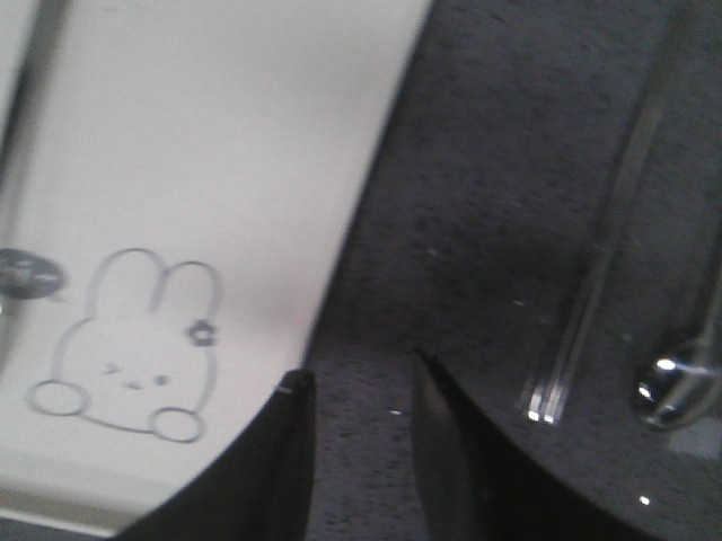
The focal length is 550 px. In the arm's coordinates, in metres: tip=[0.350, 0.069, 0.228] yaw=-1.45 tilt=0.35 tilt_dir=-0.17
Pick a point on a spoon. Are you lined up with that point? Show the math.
Spoon: pixel (678, 388)
Spot straight below the gripper: (340, 328)
Error right in the image: about 0.151 m
Error up in the image: about -0.033 m
Image right, in the arm's axes = (cos(yaw), sin(yaw)) = (cos(-1.45), sin(-1.45)) = (0.121, -0.993)
Image up, in the arm's axes = (-sin(yaw), cos(yaw)) = (0.993, 0.121)
Move = error right * image right + error up * image up = 0.151 * (0.121, -0.993) + (-0.033) * (0.993, 0.121) = (-0.014, -0.154) m
Target = tip + move = (0.350, 0.069) + (-0.014, -0.154) = (0.336, -0.085) m
Length of the move = sqrt((-0.014)^2 + (-0.154)^2) = 0.155 m
Lined up (within 0.02 m)? 0.155 >= 0.02, so no
